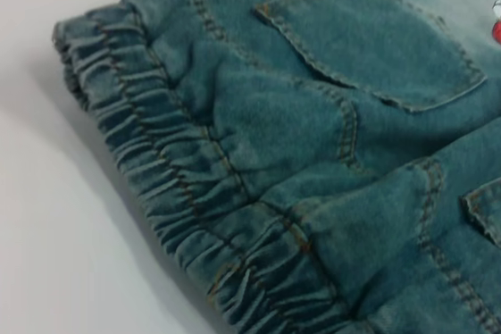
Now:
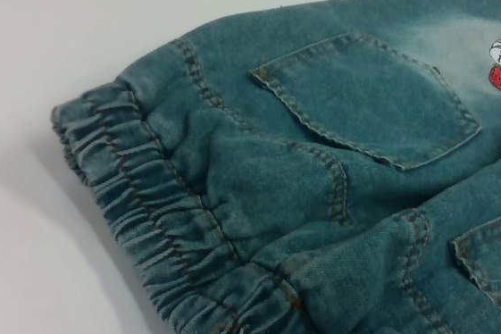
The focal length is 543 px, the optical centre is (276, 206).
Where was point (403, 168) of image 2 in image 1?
[411, 110]
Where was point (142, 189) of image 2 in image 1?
[146, 117]
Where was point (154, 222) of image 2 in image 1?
[157, 152]
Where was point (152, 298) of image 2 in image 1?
[156, 230]
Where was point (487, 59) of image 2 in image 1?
[490, 15]
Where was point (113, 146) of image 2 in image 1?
[117, 69]
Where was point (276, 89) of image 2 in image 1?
[281, 26]
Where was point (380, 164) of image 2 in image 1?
[389, 106]
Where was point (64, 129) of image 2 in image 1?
[67, 46]
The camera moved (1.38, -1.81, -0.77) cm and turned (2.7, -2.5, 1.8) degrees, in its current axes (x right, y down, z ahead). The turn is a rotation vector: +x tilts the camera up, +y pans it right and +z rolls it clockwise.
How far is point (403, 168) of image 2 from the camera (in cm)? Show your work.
In image 1: (411, 110)
Lens distortion: small
Corrected for the turn = (411, 110) rotated by (-2.7, 2.5, -1.8) degrees = (433, 131)
Parallax in y = 131 - 168 = -37 px
Pixels from centre = 131 - 206 = -75 px
Depth = (focal length × move down - pixels from centre × move ahead) / parallax = (543 × (-1.81) - (-75) × (-0.77)) / (-37) = (-982.83 - 57.75) / (-37) = -1040.58 / (-37) = 28.1 cm
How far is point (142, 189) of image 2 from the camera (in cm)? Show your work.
In image 1: (146, 117)
Lens distortion: small
Corrected for the turn = (146, 117) rotated by (-2.7, 2.5, -1.8) degrees = (169, 147)
Parallax in y = 147 - 189 = -42 px
Pixels from centre = 147 - 206 = -59 px
Depth = (focal length × move down - pixels from centre × move ahead) / parallax = (543 × (-1.81) - (-59) × (-0.77)) / (-42) = (-982.83 - 45.43) / (-42) = -1028.26 / (-42) = 24.5 cm
